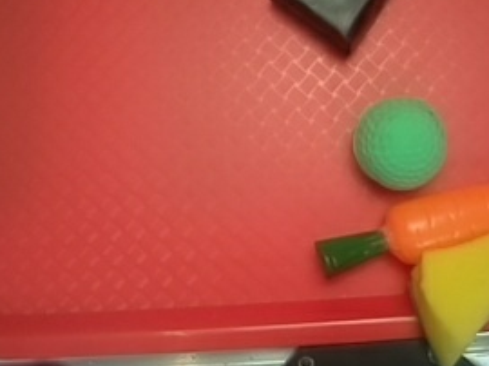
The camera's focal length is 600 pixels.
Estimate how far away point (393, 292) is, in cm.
30.5
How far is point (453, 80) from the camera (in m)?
0.317
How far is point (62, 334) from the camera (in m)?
0.292
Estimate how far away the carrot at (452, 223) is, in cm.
28.3
